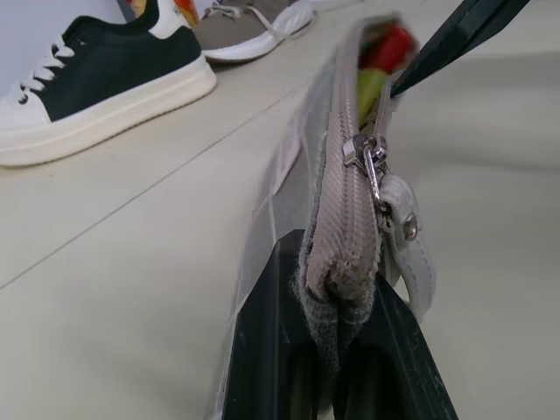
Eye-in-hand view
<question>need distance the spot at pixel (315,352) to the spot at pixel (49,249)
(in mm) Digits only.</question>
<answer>238</answer>
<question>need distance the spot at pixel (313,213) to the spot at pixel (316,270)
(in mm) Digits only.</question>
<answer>14</answer>
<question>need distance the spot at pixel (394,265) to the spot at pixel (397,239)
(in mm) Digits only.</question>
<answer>9</answer>
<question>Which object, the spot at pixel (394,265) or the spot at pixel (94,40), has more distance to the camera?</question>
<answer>spot at pixel (94,40)</answer>
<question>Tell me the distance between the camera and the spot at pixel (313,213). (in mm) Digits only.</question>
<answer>70</answer>
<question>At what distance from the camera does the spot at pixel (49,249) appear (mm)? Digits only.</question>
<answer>235</answer>
